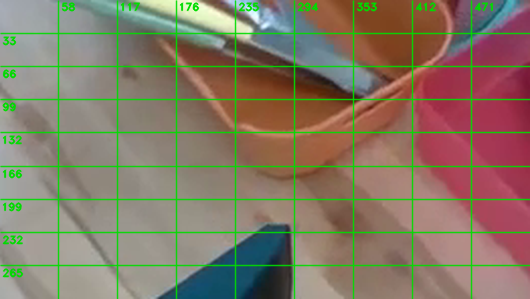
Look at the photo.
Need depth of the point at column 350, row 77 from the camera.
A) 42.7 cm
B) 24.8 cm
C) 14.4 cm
A

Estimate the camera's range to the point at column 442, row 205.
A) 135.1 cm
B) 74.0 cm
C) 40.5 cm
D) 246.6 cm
C

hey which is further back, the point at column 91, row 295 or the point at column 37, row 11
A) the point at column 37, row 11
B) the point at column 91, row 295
A

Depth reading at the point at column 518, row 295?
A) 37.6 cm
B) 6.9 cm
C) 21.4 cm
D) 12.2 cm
A

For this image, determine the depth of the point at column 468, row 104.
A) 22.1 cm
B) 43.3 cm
B

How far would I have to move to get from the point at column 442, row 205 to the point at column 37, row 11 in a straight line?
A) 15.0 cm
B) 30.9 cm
B

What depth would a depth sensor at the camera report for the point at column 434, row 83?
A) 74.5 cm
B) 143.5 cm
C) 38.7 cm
C

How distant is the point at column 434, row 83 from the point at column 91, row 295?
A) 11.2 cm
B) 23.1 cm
B

